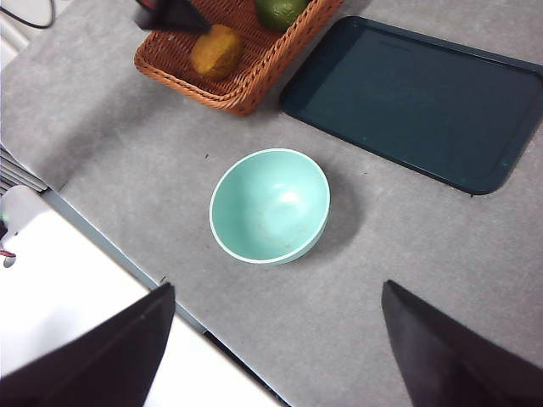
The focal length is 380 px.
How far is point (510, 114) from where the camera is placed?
0.388m

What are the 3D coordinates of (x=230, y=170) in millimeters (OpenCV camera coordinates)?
(-50, -34, 395)

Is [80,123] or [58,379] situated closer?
[58,379]

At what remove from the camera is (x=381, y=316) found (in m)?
0.346

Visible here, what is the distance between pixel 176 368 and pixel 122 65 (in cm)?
46.3

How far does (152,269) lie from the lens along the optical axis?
1.421ft

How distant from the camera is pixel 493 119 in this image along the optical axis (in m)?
0.391

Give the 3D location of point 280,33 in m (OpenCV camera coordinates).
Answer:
(0.003, -0.230, 0.522)

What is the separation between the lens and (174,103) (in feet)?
1.759

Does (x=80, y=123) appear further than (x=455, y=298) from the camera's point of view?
Yes

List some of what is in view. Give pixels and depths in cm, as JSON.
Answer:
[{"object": "dark rectangular plate", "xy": [416, 102], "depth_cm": 42.5}]

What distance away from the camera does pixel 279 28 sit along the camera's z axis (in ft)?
1.628

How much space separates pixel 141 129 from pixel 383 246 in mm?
364

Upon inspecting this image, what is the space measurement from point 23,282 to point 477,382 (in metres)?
0.538

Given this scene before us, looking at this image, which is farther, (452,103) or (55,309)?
(55,309)

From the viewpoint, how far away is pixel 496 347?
82mm

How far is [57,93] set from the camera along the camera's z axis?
0.619 metres

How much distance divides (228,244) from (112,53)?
1.438 feet
